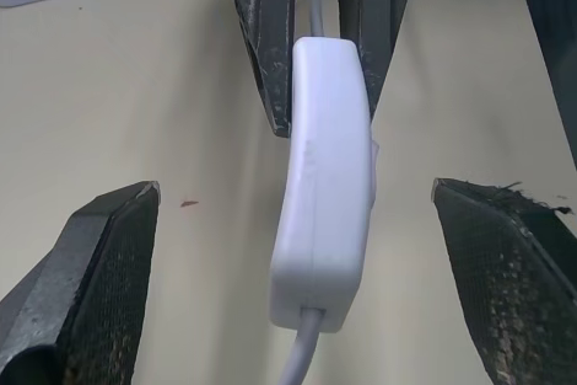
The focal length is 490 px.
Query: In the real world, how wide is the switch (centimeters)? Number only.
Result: 1.5
